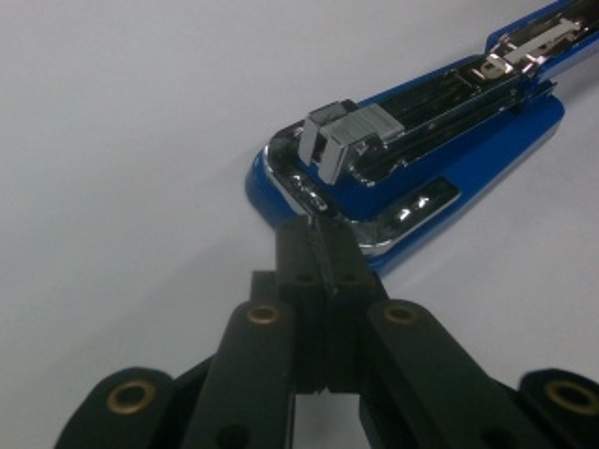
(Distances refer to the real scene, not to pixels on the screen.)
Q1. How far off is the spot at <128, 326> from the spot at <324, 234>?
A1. That's roughly 0.062 m.

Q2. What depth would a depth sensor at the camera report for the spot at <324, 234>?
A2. Its depth is about 0.090 m.

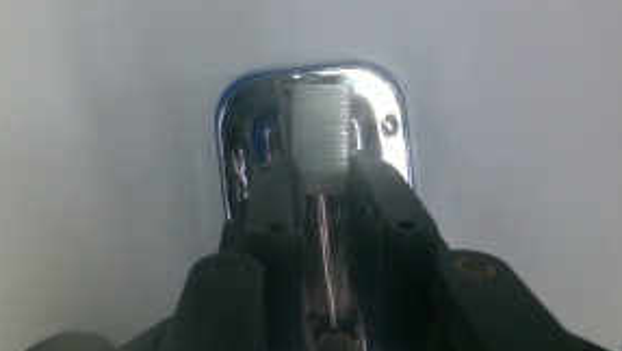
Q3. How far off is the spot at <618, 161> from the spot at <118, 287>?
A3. That's roughly 0.161 m.

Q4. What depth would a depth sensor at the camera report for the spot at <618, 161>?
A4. Its depth is about 0.148 m.

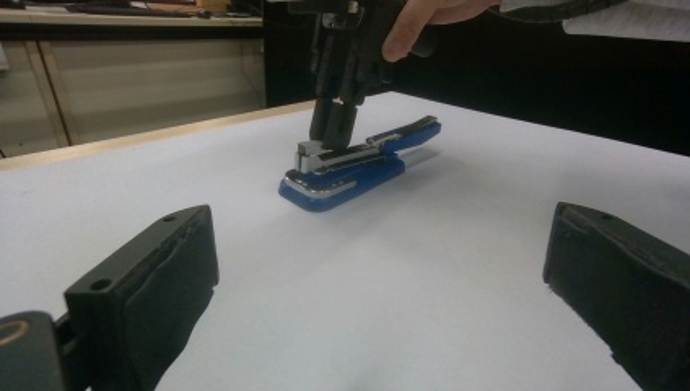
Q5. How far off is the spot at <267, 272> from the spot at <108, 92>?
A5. That's roughly 1.540 m.

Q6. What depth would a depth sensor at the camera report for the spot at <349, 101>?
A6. Its depth is about 0.286 m.

